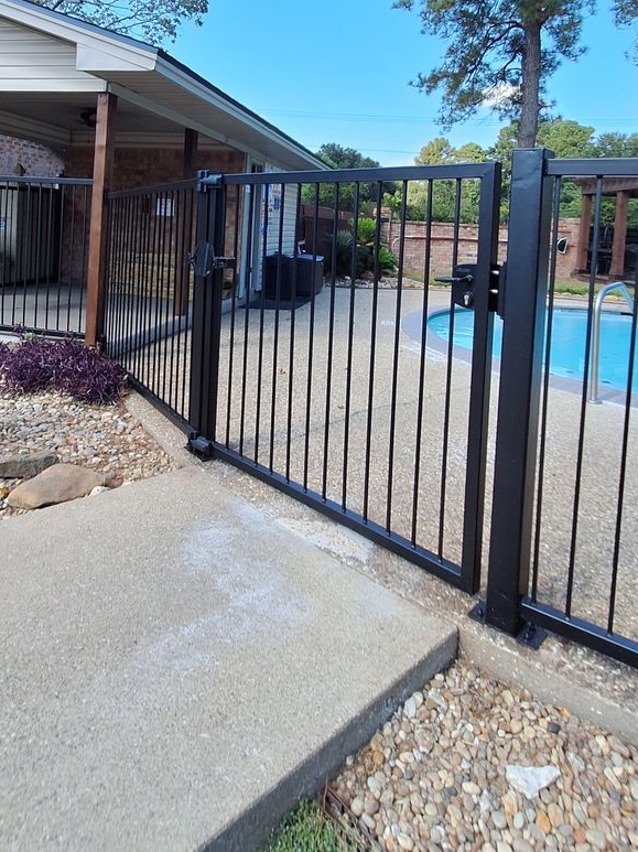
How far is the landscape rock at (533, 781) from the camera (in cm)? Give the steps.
Opposite edges: (505, 773), (560, 774)
Actual span ≈ 12.6 cm
Span in the image = √((560 - 505)² + (774 - 773)²) = 55 px
Focal length ≈ 750 px
Distance from the camera = focal length · actual span / span in the image = 750 · 12.6 / 55 = 171.8 cm
